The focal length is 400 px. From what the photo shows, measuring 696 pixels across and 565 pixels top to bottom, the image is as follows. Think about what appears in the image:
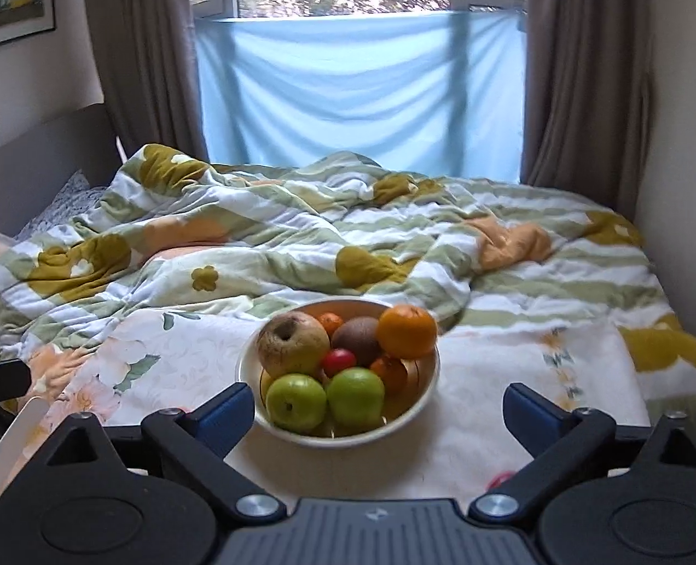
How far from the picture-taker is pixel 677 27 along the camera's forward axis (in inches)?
27.06

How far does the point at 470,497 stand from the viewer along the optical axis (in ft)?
0.938

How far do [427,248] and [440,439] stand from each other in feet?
2.056

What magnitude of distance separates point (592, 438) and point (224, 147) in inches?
70.39

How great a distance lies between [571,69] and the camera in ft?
3.378

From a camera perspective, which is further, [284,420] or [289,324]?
[289,324]

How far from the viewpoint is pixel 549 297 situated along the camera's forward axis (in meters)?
0.777

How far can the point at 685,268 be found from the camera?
2.685 ft

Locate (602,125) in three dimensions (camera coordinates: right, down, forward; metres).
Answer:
(0.852, -0.543, 1.118)

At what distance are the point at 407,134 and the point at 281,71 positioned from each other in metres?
0.557

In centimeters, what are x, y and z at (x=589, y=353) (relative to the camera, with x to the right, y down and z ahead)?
(26.7, 7.9, 39.3)

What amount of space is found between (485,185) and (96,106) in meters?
1.577

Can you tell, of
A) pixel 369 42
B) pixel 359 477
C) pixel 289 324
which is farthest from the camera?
pixel 369 42

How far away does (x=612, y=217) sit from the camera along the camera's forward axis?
1009 millimetres

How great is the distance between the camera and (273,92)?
1493 mm

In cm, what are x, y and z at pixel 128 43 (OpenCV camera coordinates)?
(-89.0, -95.1, 125.2)

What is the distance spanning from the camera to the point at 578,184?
1262mm

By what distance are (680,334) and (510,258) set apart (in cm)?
43.4

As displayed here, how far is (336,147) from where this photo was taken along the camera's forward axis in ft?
5.129

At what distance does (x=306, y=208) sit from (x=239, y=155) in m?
0.792

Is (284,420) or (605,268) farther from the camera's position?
(605,268)

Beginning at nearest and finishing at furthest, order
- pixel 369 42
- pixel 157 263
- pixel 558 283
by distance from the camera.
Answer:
1. pixel 558 283
2. pixel 157 263
3. pixel 369 42

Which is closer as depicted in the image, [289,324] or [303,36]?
[289,324]
